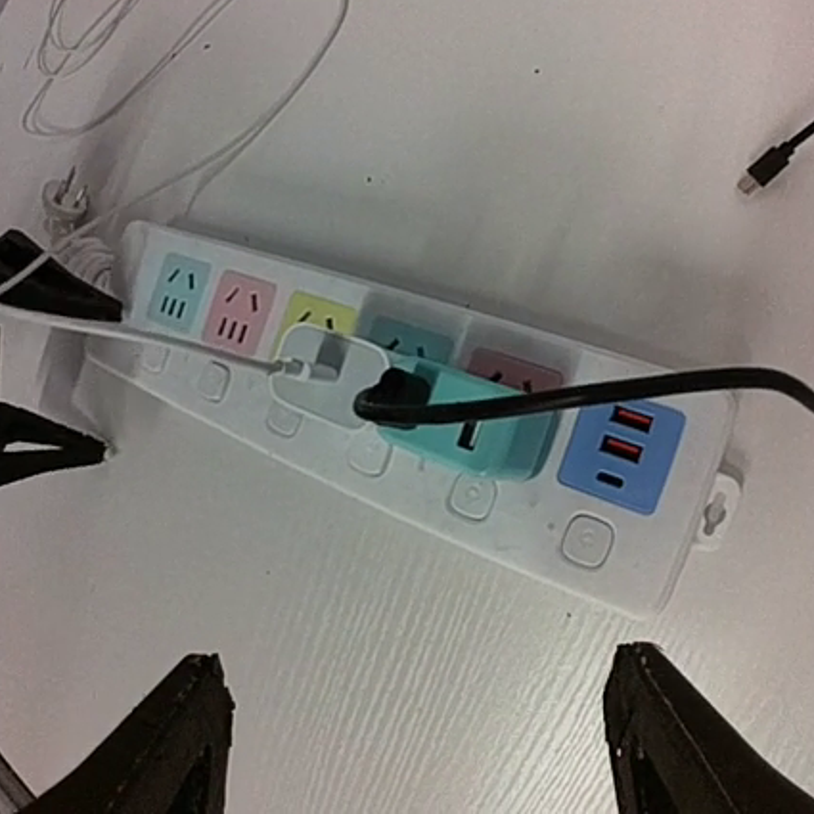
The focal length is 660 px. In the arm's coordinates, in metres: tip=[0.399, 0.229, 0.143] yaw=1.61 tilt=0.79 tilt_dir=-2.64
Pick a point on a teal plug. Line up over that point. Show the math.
Teal plug: pixel (491, 429)
Going straight down, the gripper lands at: (572, 591)
Offset right in the picture ≈ -0.011 m
Offset up in the picture ≈ 0.049 m
Picture right, in the arm's axes = (cos(yaw), sin(yaw)) = (cos(1.61), sin(1.61)) = (-0.039, 0.999)
Picture up, in the arm's axes = (-sin(yaw), cos(yaw)) = (-0.999, -0.039)
Move = offset right × picture right + offset up × picture up = -0.011 × (-0.039, 0.999) + 0.049 × (-0.999, -0.039) = (-0.049, -0.013) m
Goal = tip + move = (0.399, 0.229) + (-0.049, -0.013) = (0.350, 0.216) m
Distance to move = √((-0.049)² + (-0.013)²) = 0.051 m
Lined up before moving (within 0.02 m)? 0.051 ≥ 0.02, so no
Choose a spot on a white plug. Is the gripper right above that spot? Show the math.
White plug: pixel (334, 362)
Going straight down, the gripper lands at: (572, 591)
Offset right in the picture ≈ -0.061 m
Offset up in the picture ≈ 0.073 m
Picture right, in the arm's axes = (cos(yaw), sin(yaw)) = (cos(1.61), sin(1.61)) = (-0.039, 0.999)
Picture up, in the arm's axes = (-sin(yaw), cos(yaw)) = (-0.999, -0.039)
Move = offset right × picture right + offset up × picture up = -0.061 × (-0.039, 0.999) + 0.073 × (-0.999, -0.039) = (-0.071, -0.064) m
Goal = tip + move = (0.399, 0.229) + (-0.071, -0.064) = (0.328, 0.165) m
Distance to move = √((-0.071)² + (-0.064)²) = 0.096 m
Lined up (within 0.02 m)? 0.096 ≥ 0.02, so no
